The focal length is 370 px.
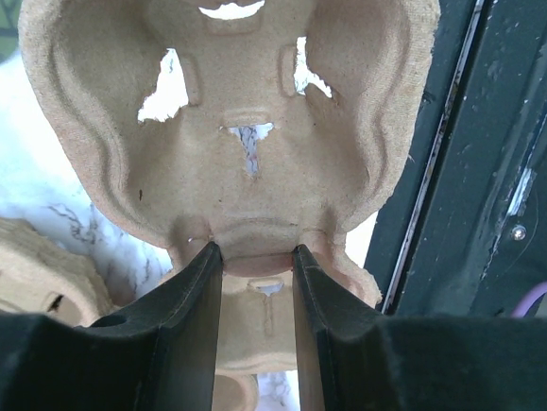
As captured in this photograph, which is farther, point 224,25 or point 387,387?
point 224,25

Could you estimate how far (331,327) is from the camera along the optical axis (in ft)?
0.23

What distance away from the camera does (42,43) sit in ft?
0.28

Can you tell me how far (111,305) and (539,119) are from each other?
0.30 m

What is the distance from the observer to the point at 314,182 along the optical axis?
14.1cm

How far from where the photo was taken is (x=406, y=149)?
0.371ft

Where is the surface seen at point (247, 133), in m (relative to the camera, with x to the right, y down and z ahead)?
(-0.010, -0.028, 0.146)

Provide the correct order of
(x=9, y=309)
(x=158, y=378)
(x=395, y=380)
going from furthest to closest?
(x=9, y=309) → (x=158, y=378) → (x=395, y=380)

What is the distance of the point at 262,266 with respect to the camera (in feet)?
0.48

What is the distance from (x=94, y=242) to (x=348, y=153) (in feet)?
0.64

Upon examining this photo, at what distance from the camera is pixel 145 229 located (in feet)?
0.42

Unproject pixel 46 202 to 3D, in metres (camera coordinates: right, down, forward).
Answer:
(-0.145, -0.002, 0.235)

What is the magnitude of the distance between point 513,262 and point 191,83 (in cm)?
28.0

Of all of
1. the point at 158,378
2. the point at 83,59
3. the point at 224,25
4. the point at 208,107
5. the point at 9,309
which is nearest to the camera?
the point at 158,378

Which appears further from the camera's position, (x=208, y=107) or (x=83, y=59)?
(x=208, y=107)

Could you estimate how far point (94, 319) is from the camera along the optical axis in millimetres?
202

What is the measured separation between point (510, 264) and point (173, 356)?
29.4 cm

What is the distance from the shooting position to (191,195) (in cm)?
14.0

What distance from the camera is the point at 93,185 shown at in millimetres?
114

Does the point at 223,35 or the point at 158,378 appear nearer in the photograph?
the point at 158,378

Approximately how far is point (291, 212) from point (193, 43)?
0.224 feet

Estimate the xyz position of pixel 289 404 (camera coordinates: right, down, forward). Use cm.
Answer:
(1.4, 17.5, 32.2)

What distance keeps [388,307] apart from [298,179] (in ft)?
0.66
